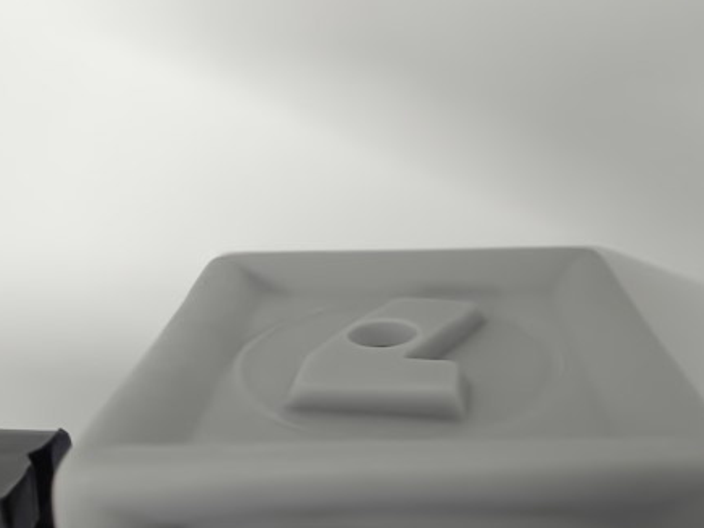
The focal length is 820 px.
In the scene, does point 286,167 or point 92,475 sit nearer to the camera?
point 92,475

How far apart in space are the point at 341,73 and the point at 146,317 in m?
0.04

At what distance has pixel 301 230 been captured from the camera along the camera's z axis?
4.50 inches

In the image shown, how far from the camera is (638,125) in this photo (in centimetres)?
10.6

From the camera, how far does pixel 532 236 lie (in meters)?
0.11

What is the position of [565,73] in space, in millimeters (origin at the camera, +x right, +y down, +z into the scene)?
(28, -25, 105)

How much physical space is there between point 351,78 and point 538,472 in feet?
0.20

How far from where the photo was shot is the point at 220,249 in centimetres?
11.6

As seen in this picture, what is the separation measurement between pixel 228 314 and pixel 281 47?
35mm

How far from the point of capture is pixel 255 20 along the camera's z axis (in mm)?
106

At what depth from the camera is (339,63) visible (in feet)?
0.35

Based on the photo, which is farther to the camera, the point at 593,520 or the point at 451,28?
the point at 451,28

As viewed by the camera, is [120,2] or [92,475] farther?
[120,2]

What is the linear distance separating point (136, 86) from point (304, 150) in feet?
0.08

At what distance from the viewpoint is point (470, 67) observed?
0.346 ft

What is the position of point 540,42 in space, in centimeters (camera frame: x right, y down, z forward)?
(2.4, -2.9, 10.4)

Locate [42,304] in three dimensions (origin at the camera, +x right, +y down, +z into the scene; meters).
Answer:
(-0.044, 0.006, 0.121)

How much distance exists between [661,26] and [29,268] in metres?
0.09

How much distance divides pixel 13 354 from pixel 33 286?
0.01m

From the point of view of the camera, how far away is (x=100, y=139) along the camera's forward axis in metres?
0.11

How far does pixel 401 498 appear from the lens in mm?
68
